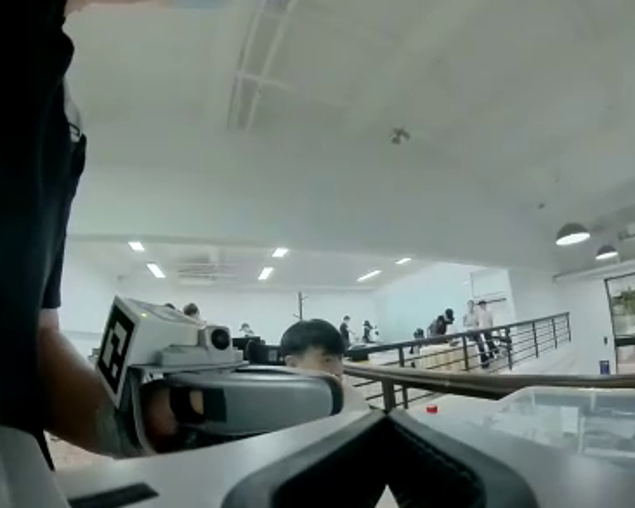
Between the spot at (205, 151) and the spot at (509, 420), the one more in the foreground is the spot at (509, 420).
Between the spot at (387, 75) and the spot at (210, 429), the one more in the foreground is the spot at (210, 429).
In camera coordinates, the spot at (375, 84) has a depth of 8 ft.
